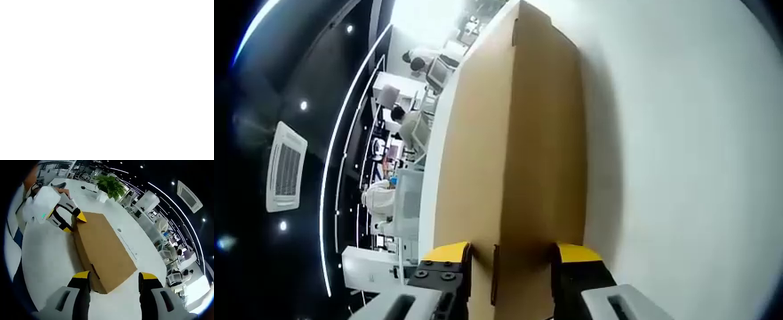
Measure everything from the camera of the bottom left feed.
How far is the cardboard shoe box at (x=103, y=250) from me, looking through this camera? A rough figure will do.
0.20 meters.
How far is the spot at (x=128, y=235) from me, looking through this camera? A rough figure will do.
0.57 meters.
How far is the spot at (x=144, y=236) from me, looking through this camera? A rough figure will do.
0.82 meters.
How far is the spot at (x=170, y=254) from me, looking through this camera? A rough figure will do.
1.62 meters.
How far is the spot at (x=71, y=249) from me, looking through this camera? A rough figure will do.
0.23 meters.
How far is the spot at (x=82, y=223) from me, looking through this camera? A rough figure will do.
0.21 meters.
